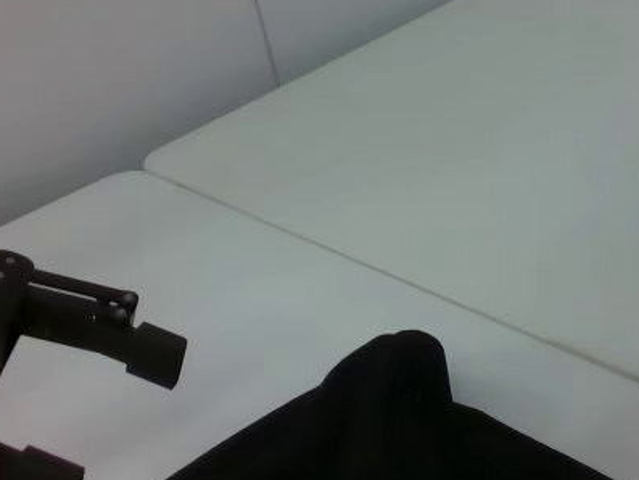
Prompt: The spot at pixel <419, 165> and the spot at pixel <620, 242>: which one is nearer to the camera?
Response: The spot at pixel <620, 242>.

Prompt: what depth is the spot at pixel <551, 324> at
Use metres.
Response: About 0.502 m.

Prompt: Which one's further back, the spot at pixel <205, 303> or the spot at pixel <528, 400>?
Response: The spot at pixel <205, 303>.

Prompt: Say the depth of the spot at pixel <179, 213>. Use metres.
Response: About 0.728 m.

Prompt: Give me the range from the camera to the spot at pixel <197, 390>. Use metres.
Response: About 0.529 m.

